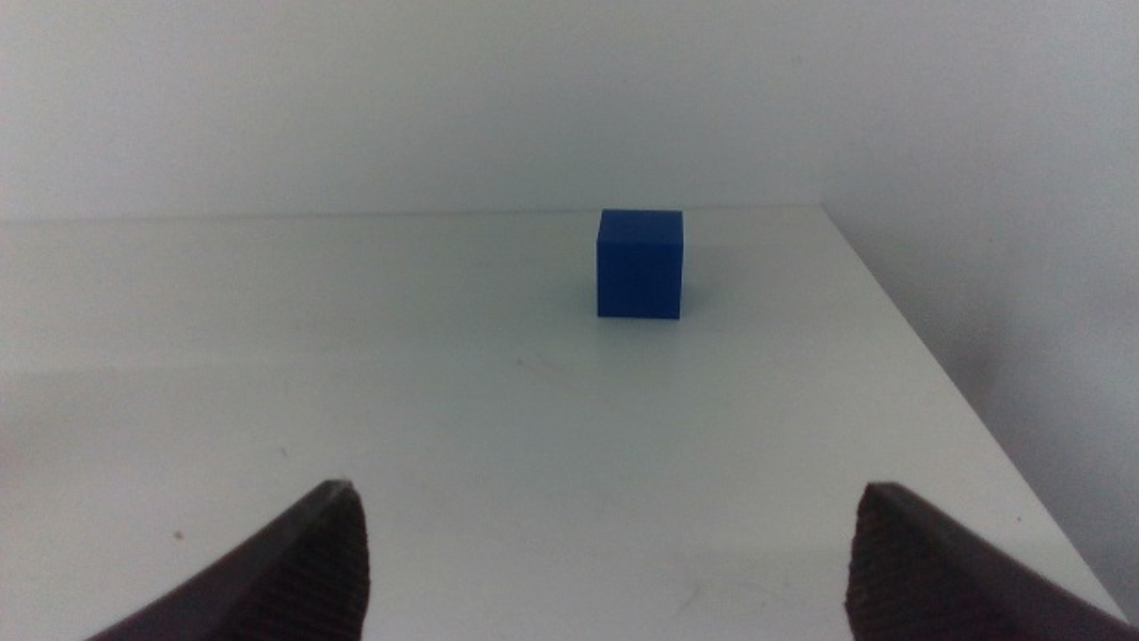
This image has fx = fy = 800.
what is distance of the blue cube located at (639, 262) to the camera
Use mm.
Roughly 469 millimeters from the viewpoint.
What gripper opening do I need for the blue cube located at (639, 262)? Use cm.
It measures about 5.0 centimeters.
